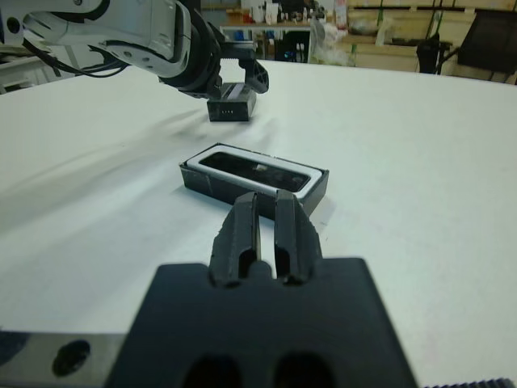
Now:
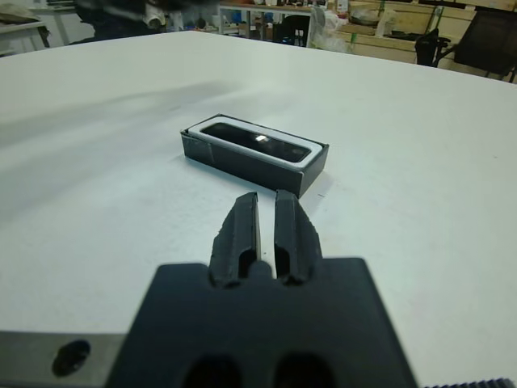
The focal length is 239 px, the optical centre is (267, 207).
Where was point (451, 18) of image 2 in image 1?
[452, 22]
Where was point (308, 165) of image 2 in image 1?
[308, 194]
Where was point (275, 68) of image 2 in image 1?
[275, 88]
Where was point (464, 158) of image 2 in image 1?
[473, 173]
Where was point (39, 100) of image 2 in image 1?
[47, 135]
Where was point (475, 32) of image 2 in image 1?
[476, 34]
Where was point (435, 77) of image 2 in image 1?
[437, 85]
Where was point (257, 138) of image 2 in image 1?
[256, 167]
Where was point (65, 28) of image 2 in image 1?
[75, 57]
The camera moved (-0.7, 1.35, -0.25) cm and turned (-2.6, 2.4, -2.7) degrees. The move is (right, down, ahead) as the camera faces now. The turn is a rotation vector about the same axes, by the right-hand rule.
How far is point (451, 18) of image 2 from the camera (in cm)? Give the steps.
In image 1: (452, 22)
Lens distortion: too large to triangulate
Estimated depth ≈ 182.9 cm
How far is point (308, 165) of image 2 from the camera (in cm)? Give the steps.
In image 1: (308, 194)
Lens distortion: small
With the camera's turn undone = (308, 194) rotated by (2.6, -2.4, 2.7) degrees = (299, 185)
Parallax in y = 185 - 165 = 20 px
Pixels from centre = 185 - 207 = -22 px
Depth = (focal length × move down - pixels from centre × move ahead) / parallax = (239 × 1.35 - (-22) × (-0.25)) / 20 = (322.65 - 5.5) / 20 = 317.15 / 20 = 15.9 cm
